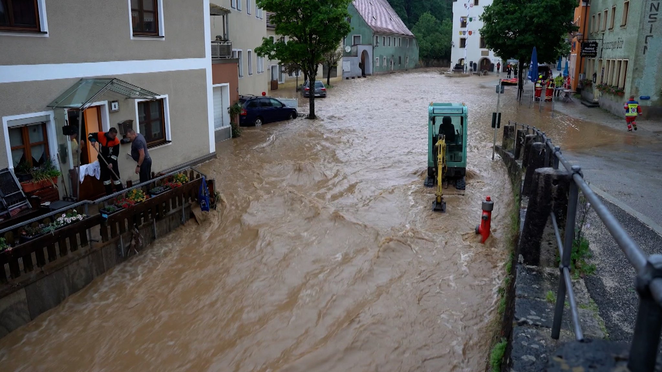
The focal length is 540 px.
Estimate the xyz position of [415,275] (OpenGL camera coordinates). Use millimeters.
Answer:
(1437, -1519, -9211)

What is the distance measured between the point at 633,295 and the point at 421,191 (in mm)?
9030

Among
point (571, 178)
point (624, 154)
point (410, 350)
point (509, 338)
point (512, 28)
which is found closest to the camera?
point (571, 178)

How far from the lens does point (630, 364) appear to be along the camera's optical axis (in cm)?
158

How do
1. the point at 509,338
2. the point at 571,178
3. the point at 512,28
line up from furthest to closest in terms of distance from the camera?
the point at 512,28 → the point at 509,338 → the point at 571,178

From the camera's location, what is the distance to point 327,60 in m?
45.9

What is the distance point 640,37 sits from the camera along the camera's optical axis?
2383 cm

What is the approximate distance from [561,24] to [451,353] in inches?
1342

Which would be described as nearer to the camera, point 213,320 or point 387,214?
point 213,320

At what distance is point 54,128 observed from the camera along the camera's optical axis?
10961mm

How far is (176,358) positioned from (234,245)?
13.1 feet

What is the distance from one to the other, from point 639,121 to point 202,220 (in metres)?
20.2

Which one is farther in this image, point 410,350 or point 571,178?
point 410,350

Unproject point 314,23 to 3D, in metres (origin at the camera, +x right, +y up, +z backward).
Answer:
(-0.78, 7.59, -25.48)

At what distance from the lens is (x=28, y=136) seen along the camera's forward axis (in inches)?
418

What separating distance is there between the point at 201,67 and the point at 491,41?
2744cm

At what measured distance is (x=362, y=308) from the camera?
26.7 feet

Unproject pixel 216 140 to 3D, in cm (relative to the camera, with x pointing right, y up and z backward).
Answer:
(-434, 170, -2055)

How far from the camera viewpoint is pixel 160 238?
35.2 ft

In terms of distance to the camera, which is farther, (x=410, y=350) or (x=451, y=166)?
(x=451, y=166)

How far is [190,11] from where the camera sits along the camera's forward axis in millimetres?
15156

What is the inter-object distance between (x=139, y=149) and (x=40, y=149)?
187cm

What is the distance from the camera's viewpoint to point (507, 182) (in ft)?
48.8
